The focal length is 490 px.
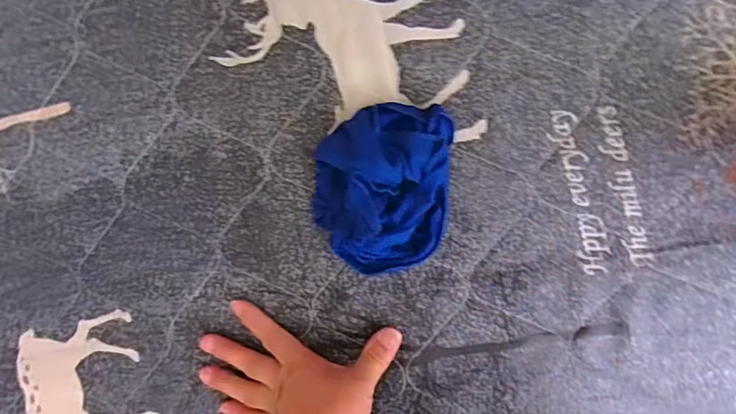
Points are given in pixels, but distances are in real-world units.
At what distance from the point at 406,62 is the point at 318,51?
8.1 centimetres

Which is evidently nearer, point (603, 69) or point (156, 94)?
point (603, 69)

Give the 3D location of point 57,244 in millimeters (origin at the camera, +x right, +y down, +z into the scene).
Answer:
(-311, 37, 507)

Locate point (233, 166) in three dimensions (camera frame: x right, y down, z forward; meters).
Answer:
(-0.127, -0.039, 0.470)

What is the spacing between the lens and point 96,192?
0.494 metres

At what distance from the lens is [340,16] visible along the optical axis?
0.435 metres

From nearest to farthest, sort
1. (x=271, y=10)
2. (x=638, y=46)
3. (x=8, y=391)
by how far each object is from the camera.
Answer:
(x=638, y=46) → (x=271, y=10) → (x=8, y=391)

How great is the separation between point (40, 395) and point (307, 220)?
1.124 ft

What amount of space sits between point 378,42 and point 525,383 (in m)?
0.342

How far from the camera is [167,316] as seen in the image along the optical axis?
505mm

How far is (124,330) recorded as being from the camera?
0.513 meters

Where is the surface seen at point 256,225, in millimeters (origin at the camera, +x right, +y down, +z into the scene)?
(-107, 17, 475)

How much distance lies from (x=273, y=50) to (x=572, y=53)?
26.6 cm

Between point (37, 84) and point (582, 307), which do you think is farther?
point (37, 84)

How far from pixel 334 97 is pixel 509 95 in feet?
0.514

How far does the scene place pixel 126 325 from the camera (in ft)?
1.679

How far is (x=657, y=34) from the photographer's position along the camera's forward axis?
1.308ft

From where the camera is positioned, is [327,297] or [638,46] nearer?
[638,46]

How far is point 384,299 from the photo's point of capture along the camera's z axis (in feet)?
1.544

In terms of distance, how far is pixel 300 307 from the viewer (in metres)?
0.483

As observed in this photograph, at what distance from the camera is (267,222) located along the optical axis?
473mm

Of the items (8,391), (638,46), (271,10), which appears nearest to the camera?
(638,46)

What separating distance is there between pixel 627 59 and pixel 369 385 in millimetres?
359
